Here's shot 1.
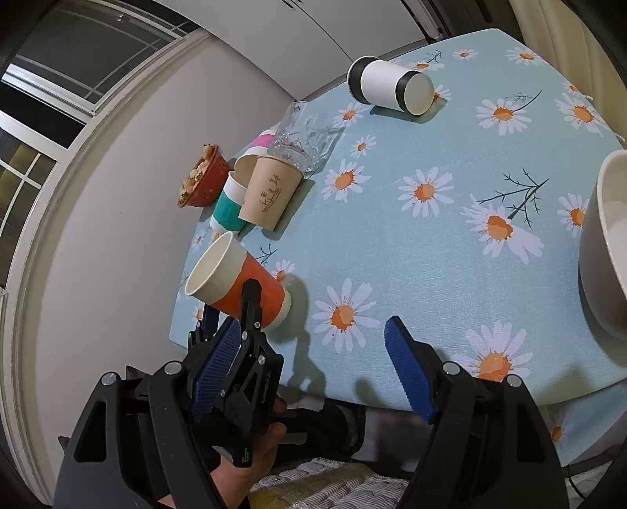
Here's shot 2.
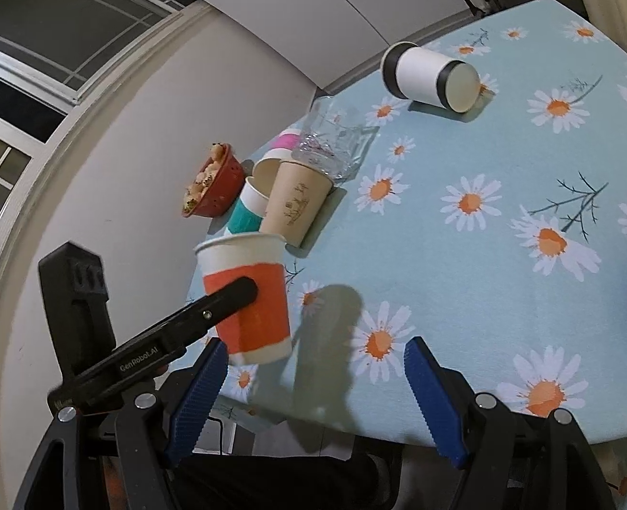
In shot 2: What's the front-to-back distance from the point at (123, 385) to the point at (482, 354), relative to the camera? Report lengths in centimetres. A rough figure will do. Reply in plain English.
3 cm farther.
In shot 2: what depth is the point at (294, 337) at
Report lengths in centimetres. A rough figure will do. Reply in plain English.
Estimated at 29 cm.
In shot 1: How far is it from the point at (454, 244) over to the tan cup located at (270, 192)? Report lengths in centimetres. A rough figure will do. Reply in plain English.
It comes to 21 cm.
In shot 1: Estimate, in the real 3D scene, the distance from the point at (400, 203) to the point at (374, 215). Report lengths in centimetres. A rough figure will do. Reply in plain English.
3 cm
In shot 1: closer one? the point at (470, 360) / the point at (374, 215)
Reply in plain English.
Should be the point at (470, 360).
